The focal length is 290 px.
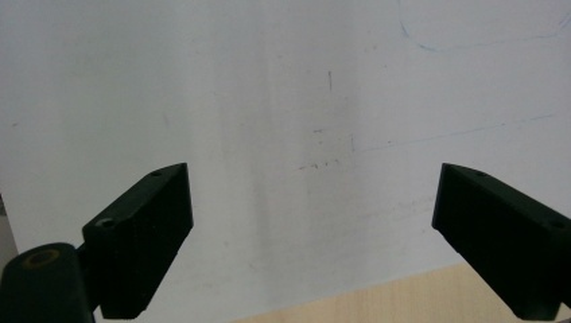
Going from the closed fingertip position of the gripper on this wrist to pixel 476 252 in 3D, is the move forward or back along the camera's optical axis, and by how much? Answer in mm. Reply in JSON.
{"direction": "back", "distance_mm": 30}

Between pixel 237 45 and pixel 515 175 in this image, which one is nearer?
pixel 237 45

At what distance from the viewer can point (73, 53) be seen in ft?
0.624

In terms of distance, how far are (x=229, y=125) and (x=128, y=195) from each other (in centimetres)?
14.4

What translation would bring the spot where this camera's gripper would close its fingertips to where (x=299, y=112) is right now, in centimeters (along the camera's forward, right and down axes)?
(11.1, 0.2, -4.4)

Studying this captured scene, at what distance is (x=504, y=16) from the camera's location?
0.244m

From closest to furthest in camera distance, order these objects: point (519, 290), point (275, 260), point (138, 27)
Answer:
point (519, 290)
point (138, 27)
point (275, 260)

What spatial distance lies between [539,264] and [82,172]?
0.786ft

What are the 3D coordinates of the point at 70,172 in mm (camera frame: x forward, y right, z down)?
(200, -147, 8)

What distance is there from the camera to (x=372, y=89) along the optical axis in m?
0.231

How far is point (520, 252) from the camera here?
0.224ft

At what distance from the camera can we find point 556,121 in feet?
0.877

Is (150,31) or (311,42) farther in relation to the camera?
(311,42)

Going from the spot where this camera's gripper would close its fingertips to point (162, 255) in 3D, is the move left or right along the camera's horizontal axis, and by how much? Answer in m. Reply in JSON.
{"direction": "left", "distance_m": 0.042}

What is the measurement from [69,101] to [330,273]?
23.2 centimetres

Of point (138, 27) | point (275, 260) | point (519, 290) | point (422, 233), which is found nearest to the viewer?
point (519, 290)

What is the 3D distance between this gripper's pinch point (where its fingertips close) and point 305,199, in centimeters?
12.3

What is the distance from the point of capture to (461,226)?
8.7cm

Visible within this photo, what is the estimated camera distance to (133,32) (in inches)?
7.69

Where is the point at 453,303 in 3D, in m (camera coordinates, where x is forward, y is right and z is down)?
(0.272, 0.157, 0.133)

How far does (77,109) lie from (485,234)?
9.16 inches

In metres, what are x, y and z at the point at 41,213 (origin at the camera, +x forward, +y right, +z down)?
(0.200, -0.168, 0.036)

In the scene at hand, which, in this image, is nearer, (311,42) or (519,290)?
(519,290)

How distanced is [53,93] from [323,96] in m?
0.186

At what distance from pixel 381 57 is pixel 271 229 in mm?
161

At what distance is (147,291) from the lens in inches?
2.82

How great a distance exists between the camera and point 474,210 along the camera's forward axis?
82 millimetres
